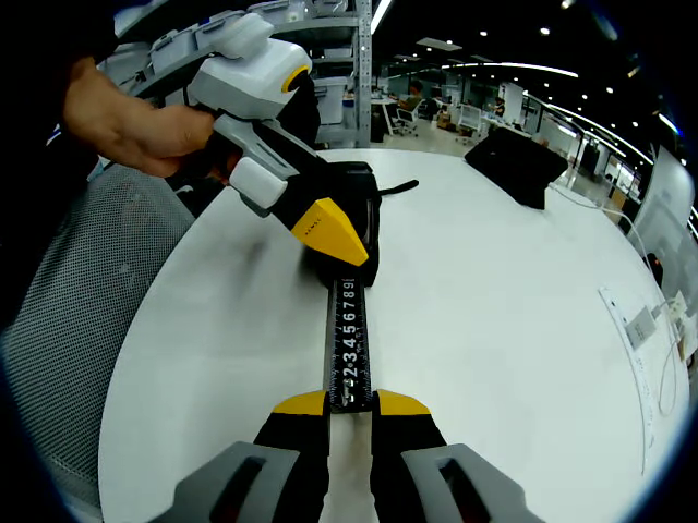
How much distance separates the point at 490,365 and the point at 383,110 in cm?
418.4

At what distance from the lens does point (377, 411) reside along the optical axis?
0.278 ft

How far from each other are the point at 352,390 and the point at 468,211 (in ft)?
0.92

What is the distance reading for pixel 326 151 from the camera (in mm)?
474

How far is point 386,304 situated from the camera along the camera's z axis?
17.8 centimetres

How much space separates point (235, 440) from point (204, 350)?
7.5cm

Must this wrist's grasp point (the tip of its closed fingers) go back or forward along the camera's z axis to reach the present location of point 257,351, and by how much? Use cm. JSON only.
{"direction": "forward", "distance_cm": 2.4}

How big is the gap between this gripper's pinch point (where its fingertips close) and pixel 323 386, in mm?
25

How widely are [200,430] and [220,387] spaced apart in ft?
0.12

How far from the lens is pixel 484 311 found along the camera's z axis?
17.2 centimetres

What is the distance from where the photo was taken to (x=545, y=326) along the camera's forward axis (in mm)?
156

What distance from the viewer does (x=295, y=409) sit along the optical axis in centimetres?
8.1

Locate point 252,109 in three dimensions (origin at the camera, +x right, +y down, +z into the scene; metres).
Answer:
(-0.066, -0.112, 0.112)

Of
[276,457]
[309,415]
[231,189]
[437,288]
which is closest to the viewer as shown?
[276,457]

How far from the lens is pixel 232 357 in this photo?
0.14 meters

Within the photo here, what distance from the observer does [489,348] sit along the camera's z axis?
14.8 centimetres

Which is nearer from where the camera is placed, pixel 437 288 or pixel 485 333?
pixel 485 333

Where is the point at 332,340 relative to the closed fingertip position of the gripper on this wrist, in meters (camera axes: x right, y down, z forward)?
(-0.016, -0.025, 0.005)

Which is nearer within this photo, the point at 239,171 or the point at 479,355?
the point at 239,171

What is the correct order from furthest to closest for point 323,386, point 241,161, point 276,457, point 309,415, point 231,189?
point 231,189 → point 323,386 → point 241,161 → point 309,415 → point 276,457

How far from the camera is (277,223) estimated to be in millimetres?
260

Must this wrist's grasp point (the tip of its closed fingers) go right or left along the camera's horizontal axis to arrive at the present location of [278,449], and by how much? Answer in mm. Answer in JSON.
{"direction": "left", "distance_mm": 27}

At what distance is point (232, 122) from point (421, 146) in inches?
140.92

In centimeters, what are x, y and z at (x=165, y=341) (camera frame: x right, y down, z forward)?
(-16.3, 5.5, 14.7)

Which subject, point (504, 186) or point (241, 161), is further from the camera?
point (504, 186)

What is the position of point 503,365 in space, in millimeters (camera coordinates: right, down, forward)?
(113, 66, 137)

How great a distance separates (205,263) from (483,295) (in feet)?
0.92
